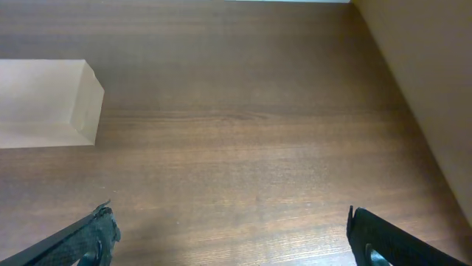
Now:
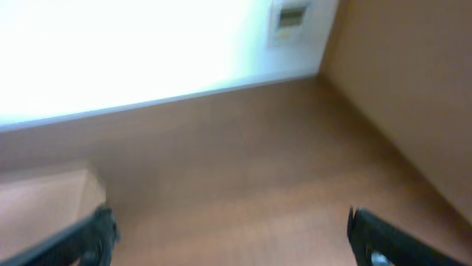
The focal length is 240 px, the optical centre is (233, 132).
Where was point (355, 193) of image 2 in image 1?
[351, 135]
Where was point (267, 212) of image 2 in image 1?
[262, 136]
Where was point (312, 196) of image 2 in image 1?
[309, 130]
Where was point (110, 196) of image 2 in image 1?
[109, 93]
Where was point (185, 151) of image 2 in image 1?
[190, 61]
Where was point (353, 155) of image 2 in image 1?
[361, 99]
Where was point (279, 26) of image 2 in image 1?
out of view
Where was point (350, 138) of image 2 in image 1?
[363, 81]
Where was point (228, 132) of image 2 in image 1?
[238, 50]
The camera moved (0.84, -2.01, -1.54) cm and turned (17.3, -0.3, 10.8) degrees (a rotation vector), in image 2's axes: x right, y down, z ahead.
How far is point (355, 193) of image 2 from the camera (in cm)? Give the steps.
Match in image 1: (351, 135)
Lens distortion: small
Without the rotation = (351, 135) rotated by (-17.3, 0.3, -10.8) degrees = (362, 186)
Shift in x = 362 - 355 = 7 px, too small to triangulate
Estimated depth ~ 54.5 cm
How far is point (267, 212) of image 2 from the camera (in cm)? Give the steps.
Match in image 1: (262, 136)
Lens distortion: small
Without the rotation = (262, 136) rotated by (-17.3, 0.3, -10.8) degrees = (272, 205)
Shift in y = 205 - 212 = -7 px, too small to triangulate
Estimated depth ~ 51.6 cm
